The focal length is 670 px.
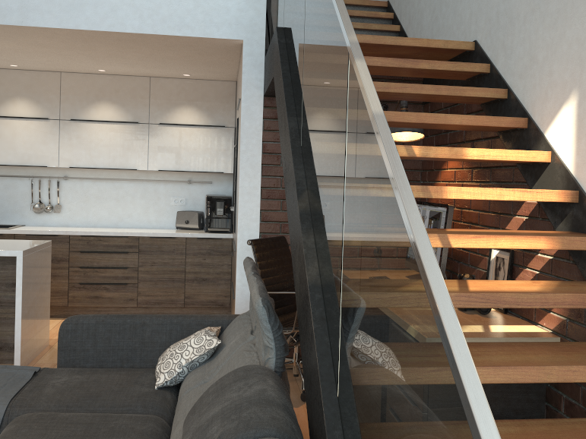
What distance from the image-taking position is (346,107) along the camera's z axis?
179cm

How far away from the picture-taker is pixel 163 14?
477 cm

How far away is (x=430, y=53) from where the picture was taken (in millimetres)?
4112

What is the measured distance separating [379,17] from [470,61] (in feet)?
6.90

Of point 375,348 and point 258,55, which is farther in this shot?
point 258,55

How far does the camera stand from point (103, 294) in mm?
6634

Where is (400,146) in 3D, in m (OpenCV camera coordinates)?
(0.47, -0.32, 2.92)

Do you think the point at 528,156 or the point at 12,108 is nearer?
the point at 528,156

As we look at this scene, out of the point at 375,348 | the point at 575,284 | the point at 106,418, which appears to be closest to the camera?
the point at 375,348

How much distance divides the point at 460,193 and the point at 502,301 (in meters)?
0.61

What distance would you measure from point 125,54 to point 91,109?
1339 mm

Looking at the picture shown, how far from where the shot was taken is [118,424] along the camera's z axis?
107 inches

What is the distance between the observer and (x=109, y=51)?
551 cm

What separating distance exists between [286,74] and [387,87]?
519 millimetres

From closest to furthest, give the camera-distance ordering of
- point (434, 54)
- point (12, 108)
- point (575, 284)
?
point (575, 284) → point (434, 54) → point (12, 108)

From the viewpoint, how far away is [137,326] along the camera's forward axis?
11.8ft

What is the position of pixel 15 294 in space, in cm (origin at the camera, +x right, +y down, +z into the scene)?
(-201, 54, 500)

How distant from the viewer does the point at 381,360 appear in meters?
1.34

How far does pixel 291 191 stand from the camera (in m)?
2.73

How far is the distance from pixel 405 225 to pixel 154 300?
5.79 metres

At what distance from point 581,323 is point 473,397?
84.5 inches

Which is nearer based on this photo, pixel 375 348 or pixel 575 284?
pixel 375 348

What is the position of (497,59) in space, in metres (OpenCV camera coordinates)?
(1.12, -0.88, 3.64)
